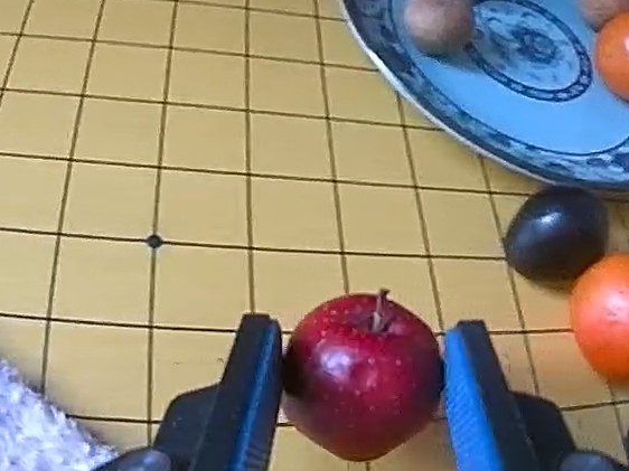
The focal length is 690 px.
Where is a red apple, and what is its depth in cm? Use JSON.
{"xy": [363, 364], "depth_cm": 11.6}
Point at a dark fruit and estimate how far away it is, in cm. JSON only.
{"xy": [555, 237], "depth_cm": 16.8}
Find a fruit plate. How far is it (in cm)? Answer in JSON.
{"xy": [525, 96], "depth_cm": 22.4}
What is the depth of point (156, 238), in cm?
16.0
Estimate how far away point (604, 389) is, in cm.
16.8
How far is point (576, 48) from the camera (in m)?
0.251
